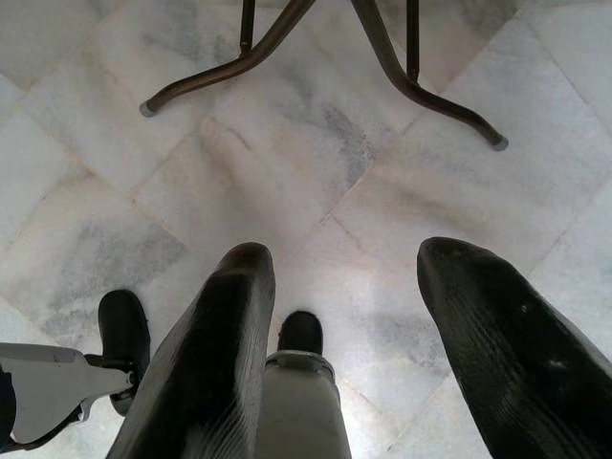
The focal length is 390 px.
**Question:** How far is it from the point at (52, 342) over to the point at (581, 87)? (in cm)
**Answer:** About 104.9cm

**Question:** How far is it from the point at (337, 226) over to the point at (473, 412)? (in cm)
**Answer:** About 59.3cm

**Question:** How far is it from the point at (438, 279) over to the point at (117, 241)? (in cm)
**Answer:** About 67.0cm

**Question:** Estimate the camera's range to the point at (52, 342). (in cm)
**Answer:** About 62.9cm

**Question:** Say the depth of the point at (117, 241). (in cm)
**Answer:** About 65.6cm

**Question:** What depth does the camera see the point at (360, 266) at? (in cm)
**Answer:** About 65.8cm

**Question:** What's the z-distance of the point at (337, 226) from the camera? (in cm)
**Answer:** About 66.8cm

